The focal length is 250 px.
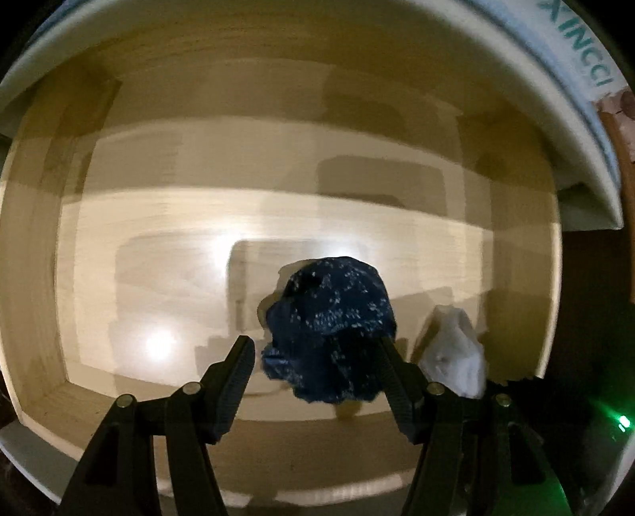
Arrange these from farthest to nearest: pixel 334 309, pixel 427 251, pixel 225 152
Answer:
1. pixel 427 251
2. pixel 225 152
3. pixel 334 309

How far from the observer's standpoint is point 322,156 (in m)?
0.157

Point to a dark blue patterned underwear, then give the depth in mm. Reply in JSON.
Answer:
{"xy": [329, 330], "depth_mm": 119}

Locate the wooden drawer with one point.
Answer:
[38, 278]

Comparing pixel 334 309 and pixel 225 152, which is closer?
pixel 334 309

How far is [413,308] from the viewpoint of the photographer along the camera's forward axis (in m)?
0.168

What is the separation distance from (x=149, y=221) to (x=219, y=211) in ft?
0.166

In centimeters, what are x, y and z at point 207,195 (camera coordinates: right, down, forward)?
(-6.9, -4.1, 14.2)

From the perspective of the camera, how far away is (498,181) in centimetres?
19.0

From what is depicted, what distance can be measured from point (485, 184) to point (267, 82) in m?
0.210

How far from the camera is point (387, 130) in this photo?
16.7 cm

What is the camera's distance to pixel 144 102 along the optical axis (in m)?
0.129

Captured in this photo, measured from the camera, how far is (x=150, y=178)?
133mm

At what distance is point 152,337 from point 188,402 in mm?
99

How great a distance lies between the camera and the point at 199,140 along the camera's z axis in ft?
0.459

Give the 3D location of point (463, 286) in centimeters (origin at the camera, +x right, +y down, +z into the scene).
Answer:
(12.2, 2.2, 17.8)

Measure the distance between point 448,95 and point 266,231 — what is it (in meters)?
0.204

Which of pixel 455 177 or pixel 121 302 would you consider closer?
pixel 121 302

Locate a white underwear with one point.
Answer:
[453,358]

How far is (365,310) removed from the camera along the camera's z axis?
4.83 inches

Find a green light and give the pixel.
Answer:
(623, 422)
